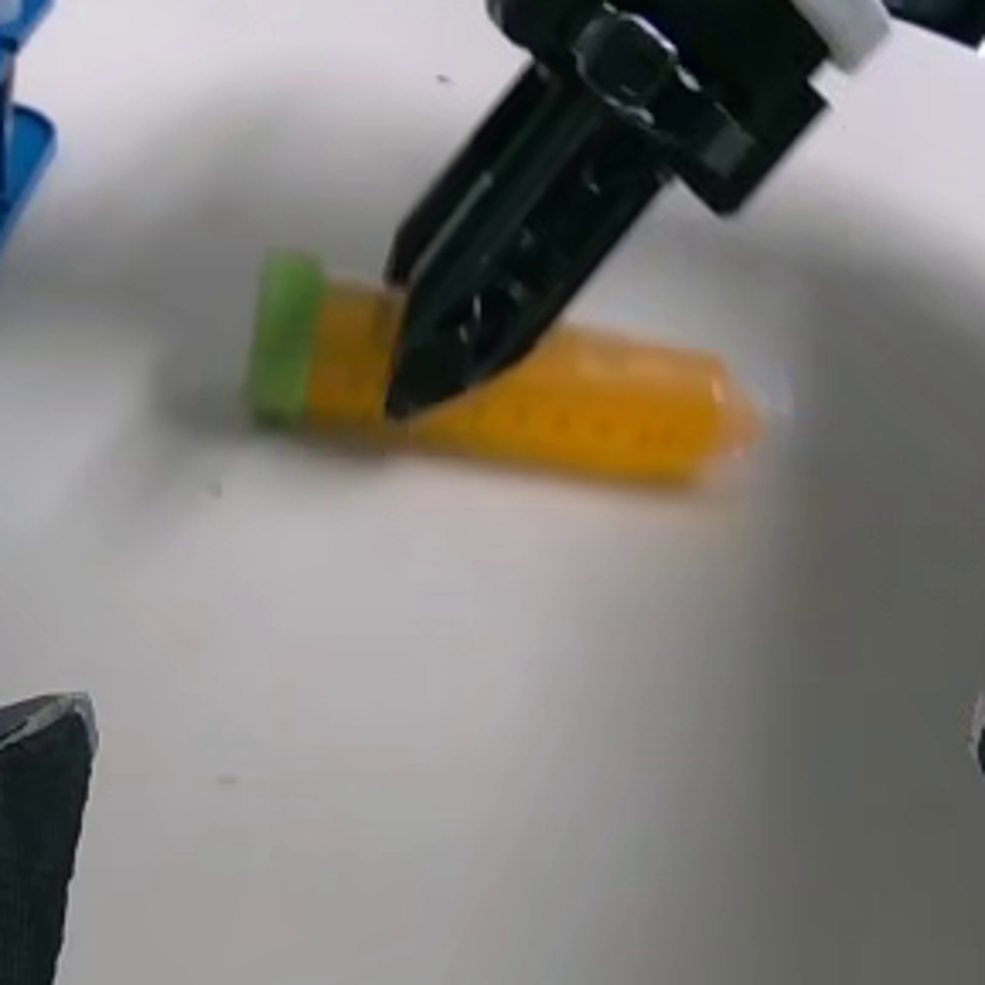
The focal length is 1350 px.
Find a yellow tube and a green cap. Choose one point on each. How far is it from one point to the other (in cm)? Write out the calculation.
Yellow tube: at (604, 407), depth ≈ 28.2 cm
Green cap: at (294, 281), depth ≈ 27.0 cm
Difference in the image plane ≈ 6.8 cm
Depth difference = 28.2 - 27.0 = 1.2 cm
Distance = sqrt(difference in the image plane^2 + depth difference^2) = sqrt(6.8^2 + 1.2^2) = 6.9 cm
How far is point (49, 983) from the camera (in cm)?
9.3
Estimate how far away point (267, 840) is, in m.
0.21
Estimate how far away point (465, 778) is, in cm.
22.2
